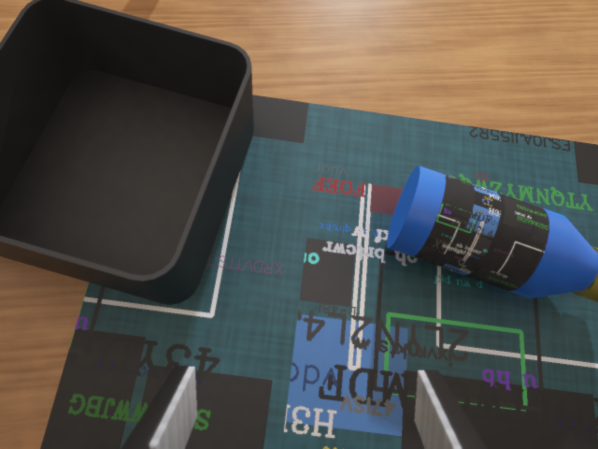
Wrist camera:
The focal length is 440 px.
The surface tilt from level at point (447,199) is 1°.
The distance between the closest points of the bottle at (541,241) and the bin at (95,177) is 10.4 centimetres.
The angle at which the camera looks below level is 70°.
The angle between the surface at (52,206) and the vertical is 90°.
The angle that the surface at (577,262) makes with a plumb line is 57°.
